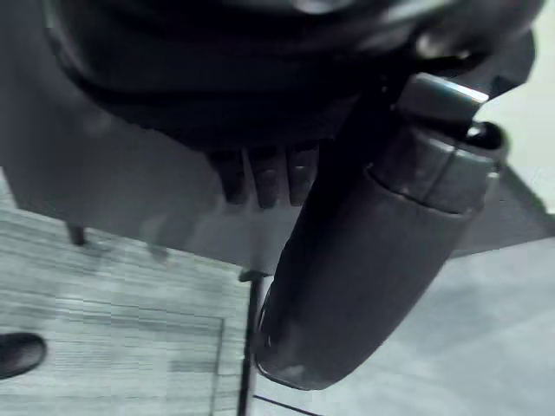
less depth (pixel (306, 335) vs pixel (124, 139)) ... pixel (306, 335)
nearer item, pixel (220, 217) vs pixel (276, 68) ... pixel (276, 68)
more distant of pixel (135, 140) / pixel (316, 269) ... pixel (135, 140)
